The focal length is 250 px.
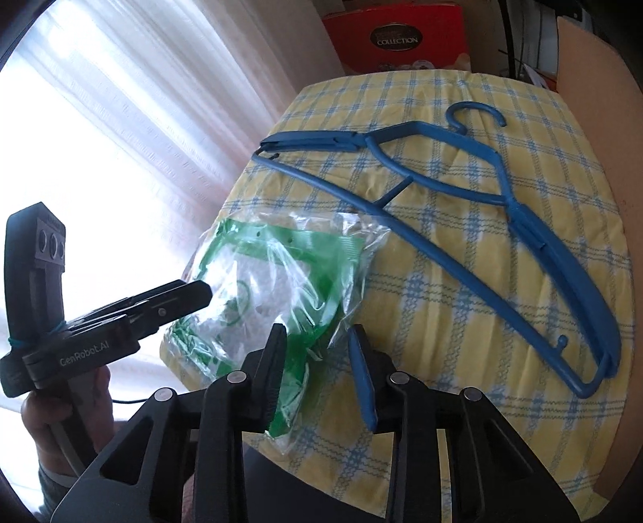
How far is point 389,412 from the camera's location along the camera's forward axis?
0.067m

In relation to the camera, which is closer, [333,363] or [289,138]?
[333,363]

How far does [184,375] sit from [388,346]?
0.159 meters

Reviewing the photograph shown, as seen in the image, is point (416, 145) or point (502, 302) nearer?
point (502, 302)

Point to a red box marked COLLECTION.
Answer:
(394, 40)

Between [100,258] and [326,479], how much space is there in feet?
1.389

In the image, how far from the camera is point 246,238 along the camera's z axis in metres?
0.184

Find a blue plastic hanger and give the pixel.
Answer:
(462, 209)

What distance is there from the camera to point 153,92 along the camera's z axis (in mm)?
235

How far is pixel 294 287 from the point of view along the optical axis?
0.471 feet

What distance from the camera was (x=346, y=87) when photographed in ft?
0.820

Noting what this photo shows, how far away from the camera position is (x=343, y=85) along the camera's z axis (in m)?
0.254

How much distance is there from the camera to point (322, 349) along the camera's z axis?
0.129m

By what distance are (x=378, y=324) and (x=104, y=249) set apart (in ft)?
1.358

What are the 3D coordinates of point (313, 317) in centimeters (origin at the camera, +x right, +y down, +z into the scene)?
(0.0, 2.7, 13.2)

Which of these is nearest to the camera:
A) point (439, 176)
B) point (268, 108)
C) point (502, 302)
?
point (502, 302)

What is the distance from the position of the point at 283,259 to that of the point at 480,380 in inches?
5.21

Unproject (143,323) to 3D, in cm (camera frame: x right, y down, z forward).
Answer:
(-9.3, 3.1, 11.0)

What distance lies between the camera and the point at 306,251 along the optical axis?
151 millimetres
